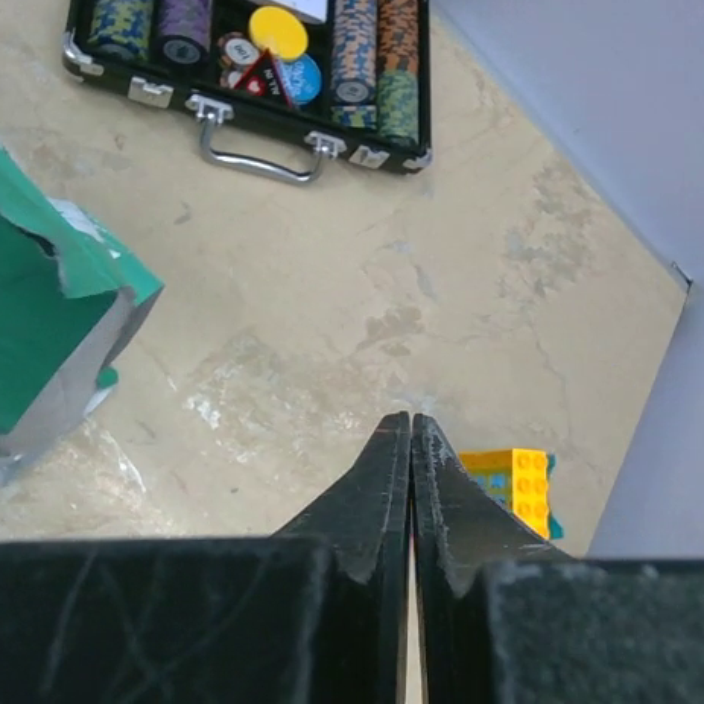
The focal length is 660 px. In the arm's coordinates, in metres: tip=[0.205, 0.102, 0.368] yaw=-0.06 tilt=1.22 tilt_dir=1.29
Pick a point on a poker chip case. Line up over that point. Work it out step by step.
Poker chip case: at (187, 88)
Going straight down, the gripper lands at: (137, 543)
Offset right in the picture ≈ -0.019 m, ignoring height (the point only appears right of the landing spot because of the viewpoint)
Offset up in the picture ≈ 0.321 m
Picture right, in the arm's axes = (cos(yaw), sin(yaw)) = (cos(-0.06), sin(-0.06)) = (0.998, -0.060)
Picture up, in the arm's axes = (-sin(yaw), cos(yaw)) = (0.060, 0.998)
Move = offset right * picture right + offset up * picture up = -0.019 * (0.998, -0.060) + 0.321 * (0.060, 0.998) = (0.000, 0.321) m
Goal = tip + move = (0.205, 0.102) + (0.000, 0.321) = (0.205, 0.423) m
Distance to move = sqrt(0.000^2 + 0.321^2) = 0.321 m
Already lined up (within 0.02 m)? 0.321 >= 0.02, so no
